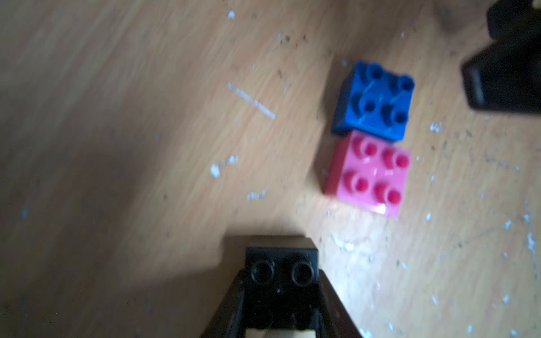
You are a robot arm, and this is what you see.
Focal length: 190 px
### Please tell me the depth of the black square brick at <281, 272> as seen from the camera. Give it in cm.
8.1 cm.

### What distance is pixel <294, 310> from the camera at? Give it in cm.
7.9 cm.

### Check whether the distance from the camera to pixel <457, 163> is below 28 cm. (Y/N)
Y.

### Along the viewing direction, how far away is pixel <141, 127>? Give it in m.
0.096 m.

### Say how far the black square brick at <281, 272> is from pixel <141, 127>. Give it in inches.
3.7 in.

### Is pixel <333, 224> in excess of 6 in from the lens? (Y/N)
N.

